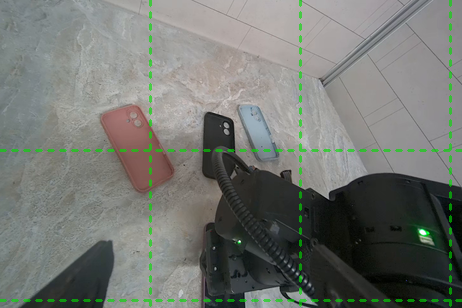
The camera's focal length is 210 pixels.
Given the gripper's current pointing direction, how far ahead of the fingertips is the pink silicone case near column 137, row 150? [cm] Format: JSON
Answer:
{"result_cm": 26.1}
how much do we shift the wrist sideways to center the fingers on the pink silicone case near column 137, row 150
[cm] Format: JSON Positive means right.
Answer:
{"right_cm": -12.8}
